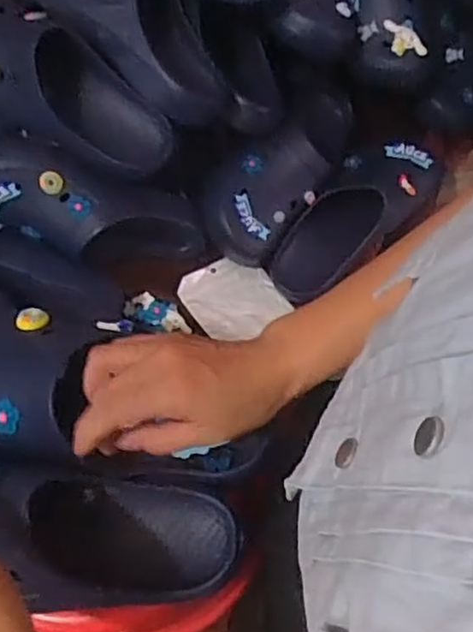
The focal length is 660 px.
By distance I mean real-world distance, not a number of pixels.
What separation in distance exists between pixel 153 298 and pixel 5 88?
29.1 centimetres

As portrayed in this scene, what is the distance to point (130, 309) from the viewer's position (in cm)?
86.3

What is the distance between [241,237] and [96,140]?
8.71 inches

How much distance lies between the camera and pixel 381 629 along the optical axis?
21.6cm

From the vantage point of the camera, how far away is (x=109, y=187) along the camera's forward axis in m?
0.801

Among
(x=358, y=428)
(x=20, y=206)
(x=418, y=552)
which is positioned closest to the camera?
(x=418, y=552)

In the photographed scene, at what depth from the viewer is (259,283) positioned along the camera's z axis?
0.883m

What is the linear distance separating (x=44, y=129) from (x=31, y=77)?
0.058 metres

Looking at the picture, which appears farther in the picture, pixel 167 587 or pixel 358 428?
pixel 167 587

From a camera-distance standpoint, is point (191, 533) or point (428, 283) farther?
point (191, 533)

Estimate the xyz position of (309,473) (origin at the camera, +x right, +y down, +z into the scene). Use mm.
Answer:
(37, 81, 337)

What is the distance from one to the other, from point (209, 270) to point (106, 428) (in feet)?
1.643

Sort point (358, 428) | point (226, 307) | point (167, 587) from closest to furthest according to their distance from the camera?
point (358, 428), point (167, 587), point (226, 307)

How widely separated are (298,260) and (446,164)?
34.0 cm

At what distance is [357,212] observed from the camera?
0.881 meters

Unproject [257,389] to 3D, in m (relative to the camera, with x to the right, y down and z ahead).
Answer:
(0.014, 0.047, 0.421)

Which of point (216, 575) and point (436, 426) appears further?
point (216, 575)

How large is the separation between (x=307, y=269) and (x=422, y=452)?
0.668 metres

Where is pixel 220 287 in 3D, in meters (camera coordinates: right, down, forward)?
(-0.021, -0.037, 0.879)

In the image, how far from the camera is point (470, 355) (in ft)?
0.746

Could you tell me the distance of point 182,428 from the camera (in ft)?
1.378

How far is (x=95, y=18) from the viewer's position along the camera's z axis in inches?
29.30

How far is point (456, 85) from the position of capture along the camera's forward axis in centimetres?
93.2
